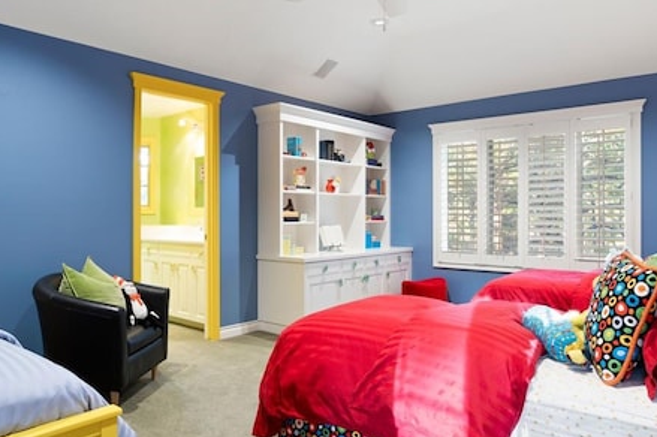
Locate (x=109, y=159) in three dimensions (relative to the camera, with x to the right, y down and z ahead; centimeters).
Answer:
(-177, -48, 402)

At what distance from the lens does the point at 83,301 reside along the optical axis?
298cm

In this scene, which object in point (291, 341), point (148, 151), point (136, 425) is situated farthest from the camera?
point (148, 151)

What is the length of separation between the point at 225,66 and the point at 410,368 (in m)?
3.62

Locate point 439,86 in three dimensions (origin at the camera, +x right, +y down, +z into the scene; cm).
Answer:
(123, -148, 577)

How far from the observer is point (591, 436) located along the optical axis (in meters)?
1.59

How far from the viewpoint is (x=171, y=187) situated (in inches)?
263

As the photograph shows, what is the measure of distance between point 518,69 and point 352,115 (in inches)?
79.1

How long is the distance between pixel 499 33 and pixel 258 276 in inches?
130

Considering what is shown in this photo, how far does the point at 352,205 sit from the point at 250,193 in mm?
1426

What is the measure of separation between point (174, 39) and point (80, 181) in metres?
1.39

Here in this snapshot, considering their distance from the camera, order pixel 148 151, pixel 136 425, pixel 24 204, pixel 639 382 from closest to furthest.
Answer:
pixel 639 382, pixel 136 425, pixel 24 204, pixel 148 151

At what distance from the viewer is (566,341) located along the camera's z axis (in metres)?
1.98

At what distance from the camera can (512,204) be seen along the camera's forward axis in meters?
5.57

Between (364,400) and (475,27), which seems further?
(475,27)

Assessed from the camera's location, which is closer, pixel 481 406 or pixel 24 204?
pixel 481 406

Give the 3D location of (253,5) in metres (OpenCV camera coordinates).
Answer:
(-0.60, -1.70, 4.03)

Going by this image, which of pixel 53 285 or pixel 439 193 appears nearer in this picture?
pixel 53 285

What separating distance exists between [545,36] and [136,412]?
15.0 feet

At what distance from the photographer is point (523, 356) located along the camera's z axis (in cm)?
186

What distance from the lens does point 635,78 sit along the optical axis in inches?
195

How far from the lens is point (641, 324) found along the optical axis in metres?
1.73

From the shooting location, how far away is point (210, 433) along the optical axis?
2.78 metres
